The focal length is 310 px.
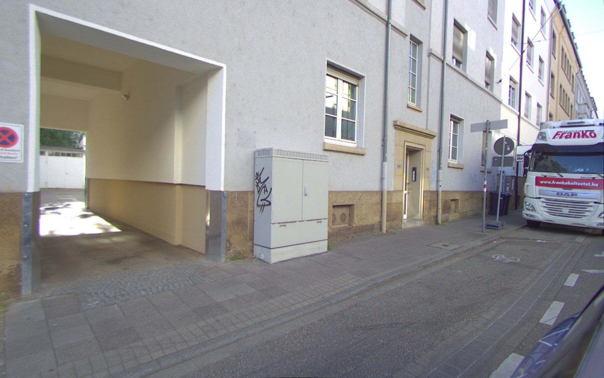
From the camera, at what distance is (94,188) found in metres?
12.0

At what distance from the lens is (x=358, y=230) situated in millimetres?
7648

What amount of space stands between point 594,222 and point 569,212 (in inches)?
25.4

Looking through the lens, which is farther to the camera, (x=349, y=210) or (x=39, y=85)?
(x=349, y=210)

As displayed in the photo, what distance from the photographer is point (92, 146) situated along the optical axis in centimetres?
1187

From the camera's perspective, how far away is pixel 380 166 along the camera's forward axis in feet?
27.2

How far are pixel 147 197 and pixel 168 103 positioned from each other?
7.97ft

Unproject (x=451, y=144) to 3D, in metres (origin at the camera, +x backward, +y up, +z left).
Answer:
(-11.36, 1.43, -5.60)

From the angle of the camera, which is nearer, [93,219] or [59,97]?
[93,219]

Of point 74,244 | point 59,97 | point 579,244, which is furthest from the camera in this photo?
point 59,97

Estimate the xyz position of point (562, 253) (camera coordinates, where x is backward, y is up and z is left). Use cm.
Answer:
(-703, -147, -594)

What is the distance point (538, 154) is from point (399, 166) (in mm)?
5404

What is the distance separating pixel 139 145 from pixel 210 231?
4013mm

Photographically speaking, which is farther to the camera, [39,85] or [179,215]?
[179,215]

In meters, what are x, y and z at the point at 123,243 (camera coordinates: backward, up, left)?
(-6.21, -1.10, 3.48)

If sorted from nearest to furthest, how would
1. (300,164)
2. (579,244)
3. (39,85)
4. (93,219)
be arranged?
(39,85)
(300,164)
(579,244)
(93,219)

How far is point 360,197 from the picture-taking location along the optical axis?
25.1ft

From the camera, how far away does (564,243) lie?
816cm

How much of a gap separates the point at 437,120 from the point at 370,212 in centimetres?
482

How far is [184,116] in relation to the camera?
20.2 feet

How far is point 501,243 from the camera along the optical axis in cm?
786

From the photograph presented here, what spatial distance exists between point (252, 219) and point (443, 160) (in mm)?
7964

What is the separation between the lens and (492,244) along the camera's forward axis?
761 centimetres
